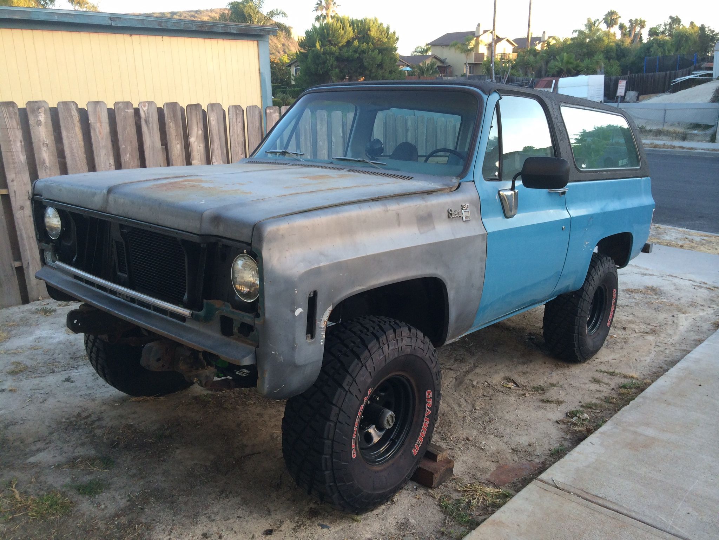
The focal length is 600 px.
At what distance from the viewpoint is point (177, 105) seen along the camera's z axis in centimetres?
650

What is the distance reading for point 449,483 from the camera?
3.15 m

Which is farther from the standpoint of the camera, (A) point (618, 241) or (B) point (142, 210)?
(A) point (618, 241)

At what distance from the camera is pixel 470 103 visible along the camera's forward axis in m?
3.52

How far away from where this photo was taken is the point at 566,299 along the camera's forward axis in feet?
14.8

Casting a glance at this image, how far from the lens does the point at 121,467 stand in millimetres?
3191

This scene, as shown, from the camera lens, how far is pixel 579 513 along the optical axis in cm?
281

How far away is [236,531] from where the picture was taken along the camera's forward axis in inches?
107

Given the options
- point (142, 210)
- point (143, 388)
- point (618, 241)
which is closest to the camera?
point (142, 210)

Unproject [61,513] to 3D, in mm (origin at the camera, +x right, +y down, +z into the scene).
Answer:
(-1387, 1131, 2791)

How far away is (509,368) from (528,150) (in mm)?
1712

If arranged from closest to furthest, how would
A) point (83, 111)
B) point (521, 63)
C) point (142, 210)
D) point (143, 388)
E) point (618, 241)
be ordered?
point (142, 210) → point (143, 388) → point (618, 241) → point (83, 111) → point (521, 63)

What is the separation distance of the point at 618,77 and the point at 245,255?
1820 inches

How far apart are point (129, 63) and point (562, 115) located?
9.07 metres

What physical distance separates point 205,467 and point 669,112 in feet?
106

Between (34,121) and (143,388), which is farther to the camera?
(34,121)

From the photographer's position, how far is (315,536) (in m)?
2.70

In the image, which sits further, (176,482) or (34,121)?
(34,121)

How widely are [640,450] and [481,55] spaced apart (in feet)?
257

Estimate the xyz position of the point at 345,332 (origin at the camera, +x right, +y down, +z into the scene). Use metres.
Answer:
(-0.06, 0.28, 2.71)

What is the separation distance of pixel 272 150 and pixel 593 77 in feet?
119

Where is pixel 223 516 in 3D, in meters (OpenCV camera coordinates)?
(-0.64, 1.16, 2.82)

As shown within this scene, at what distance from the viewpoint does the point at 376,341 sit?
2670 millimetres
